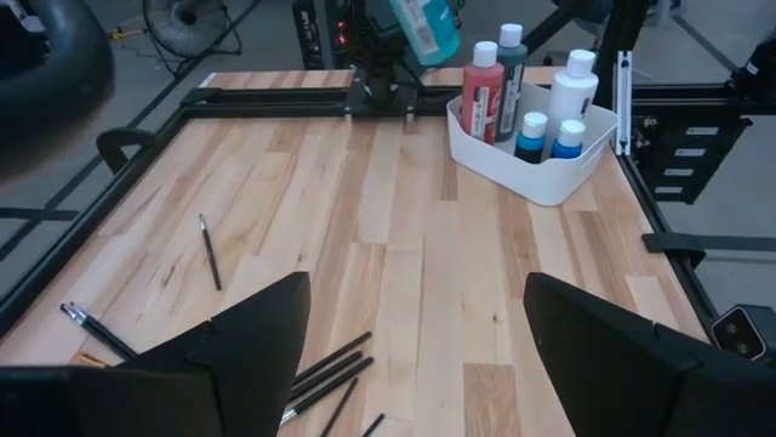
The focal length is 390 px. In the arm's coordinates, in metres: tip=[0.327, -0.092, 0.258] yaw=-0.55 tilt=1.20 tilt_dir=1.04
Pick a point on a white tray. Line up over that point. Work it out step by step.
White tray: pixel (546, 182)
Where the gripper would land: below the image
Error right in the image ≈ 0.167 m
Error up in the image ≈ 0.324 m
Image right, in the arm's axes = (cos(yaw), sin(yaw)) = (cos(-0.55), sin(-0.55)) = (0.853, -0.523)
Image up, in the arm's axes = (-sin(yaw), cos(yaw)) = (0.523, 0.853)
Move = error right × image right + error up × image up = 0.167 × (0.853, -0.523) + 0.324 × (0.523, 0.853) = (0.312, 0.189) m
Goal = tip + move = (0.327, -0.092) + (0.312, 0.189) = (0.639, 0.097) m
Distance to move = √(0.312² + 0.189²) = 0.365 m
Lined up before moving (within 0.02 m)? 0.365 ≥ 0.02, so no
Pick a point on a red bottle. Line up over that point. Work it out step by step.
Red bottle: pixel (483, 71)
Where the gripper would land: below the image
Error right in the image ≈ 0.097 m
Error up in the image ≈ 0.417 m
Image right, in the arm's axes = (cos(yaw), sin(yaw)) = (cos(-0.55), sin(-0.55)) = (0.853, -0.523)
Image up, in the arm's axes = (-sin(yaw), cos(yaw)) = (0.523, 0.853)
Move = error right × image right + error up × image up = 0.097 × (0.853, -0.523) + 0.417 × (0.523, 0.853) = (0.301, 0.305) m
Goal = tip + move = (0.327, -0.092) + (0.301, 0.305) = (0.628, 0.213) m
Distance to move = √(0.301² + 0.305²) = 0.429 m
Lined up before moving (within 0.02 m)? 0.429 ≥ 0.02, so no
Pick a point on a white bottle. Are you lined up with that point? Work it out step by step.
White bottle: pixel (575, 84)
Where the gripper would land: below the image
Error right in the image ≈ 0.194 m
Error up in the image ≈ 0.369 m
Image right, in the arm's axes = (cos(yaw), sin(yaw)) = (cos(-0.55), sin(-0.55)) = (0.853, -0.523)
Image up, in the arm's axes = (-sin(yaw), cos(yaw)) = (0.523, 0.853)
Move = error right × image right + error up × image up = 0.194 × (0.853, -0.523) + 0.369 × (0.523, 0.853) = (0.358, 0.213) m
Goal = tip + move = (0.327, -0.092) + (0.358, 0.213) = (0.685, 0.121) m
Distance to move = √(0.358² + 0.213²) = 0.417 m
Lined up (within 0.02 m)? 0.417 ≥ 0.02, so no
